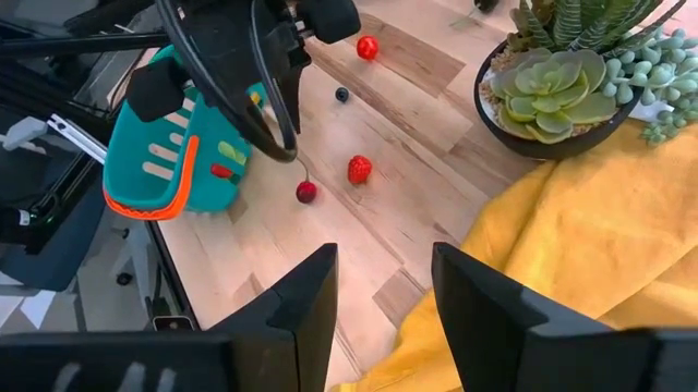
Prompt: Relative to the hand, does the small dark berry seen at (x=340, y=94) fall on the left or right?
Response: Left.

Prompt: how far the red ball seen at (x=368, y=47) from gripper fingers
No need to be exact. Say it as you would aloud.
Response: Thirteen inches.

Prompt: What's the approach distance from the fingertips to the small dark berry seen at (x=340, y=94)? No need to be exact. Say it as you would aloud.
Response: Thirteen inches.

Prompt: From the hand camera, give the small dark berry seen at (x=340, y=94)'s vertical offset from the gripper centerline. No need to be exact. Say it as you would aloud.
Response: One inch up.

